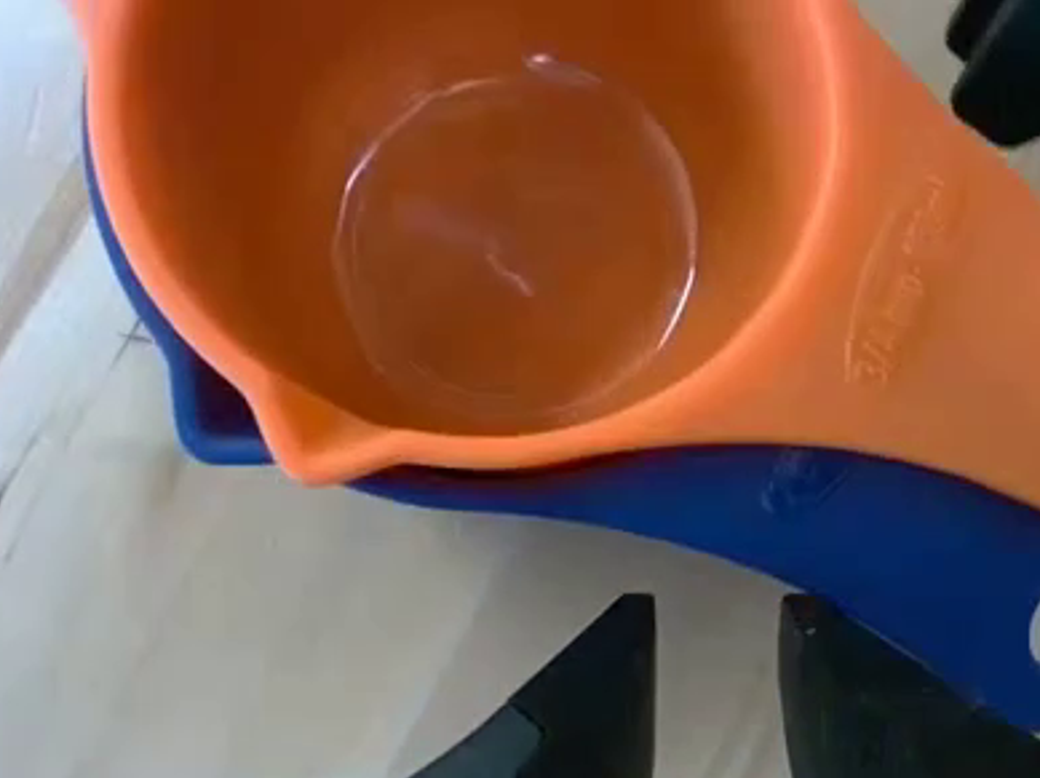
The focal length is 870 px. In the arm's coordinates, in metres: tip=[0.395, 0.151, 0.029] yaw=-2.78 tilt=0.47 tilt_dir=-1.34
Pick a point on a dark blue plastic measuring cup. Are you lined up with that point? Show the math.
Dark blue plastic measuring cup: at (859, 536)
Where the gripper would land: (697, 625)
Error right in the picture: about 0.012 m
Error up in the picture: about 0.012 m
Picture right, in the arm's axes = (cos(yaw), sin(yaw)) = (cos(-2.78), sin(-2.78)) = (-0.935, -0.354)
Picture up, in the arm's axes = (-sin(yaw), cos(yaw)) = (0.354, -0.935)
Move = error right * picture right + error up * picture up = 0.012 * (-0.935, -0.354) + 0.012 * (0.354, -0.935) = (-0.007, -0.015) m
New position = tip + move = (0.395, 0.151) + (-0.007, -0.015) = (0.388, 0.136) m
Distance to move = sqrt((-0.007)^2 + (-0.015)^2) = 0.017 m
Lined up (within 0.02 m)? 0.017 < 0.02, so yes
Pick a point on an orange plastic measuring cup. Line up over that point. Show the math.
Orange plastic measuring cup: at (568, 252)
Where the gripper would land: (697, 625)
Error right in the picture: about -0.022 m
Error up in the picture: about 0.058 m
Picture right, in the arm's axes = (cos(yaw), sin(yaw)) = (cos(-2.78), sin(-2.78)) = (-0.935, -0.354)
Picture up, in the arm's axes = (-sin(yaw), cos(yaw)) = (0.354, -0.935)
Move = error right * picture right + error up * picture up = -0.022 * (-0.935, -0.354) + 0.058 * (0.354, -0.935) = (0.041, -0.046) m
New position = tip + move = (0.395, 0.151) + (0.041, -0.046) = (0.436, 0.105) m
Distance to move = sqrt(0.041^2 + (-0.046)^2) = 0.062 m
Lined up before moving (within 0.02 m)? 0.062 >= 0.02, so no
